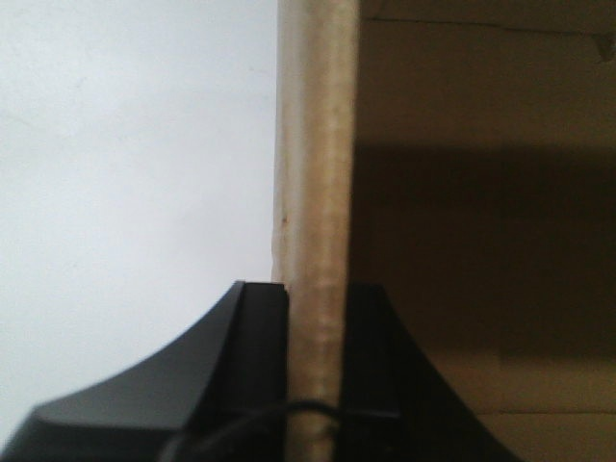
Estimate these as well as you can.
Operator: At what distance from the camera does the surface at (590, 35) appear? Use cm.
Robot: 33.5
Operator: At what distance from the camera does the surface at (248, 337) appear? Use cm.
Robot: 9.1
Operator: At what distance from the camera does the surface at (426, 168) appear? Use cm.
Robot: 31.9
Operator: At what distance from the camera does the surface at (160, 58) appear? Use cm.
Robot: 38.4
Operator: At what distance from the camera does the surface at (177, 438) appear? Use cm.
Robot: 5.6
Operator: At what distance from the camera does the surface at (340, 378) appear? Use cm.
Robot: 7.9
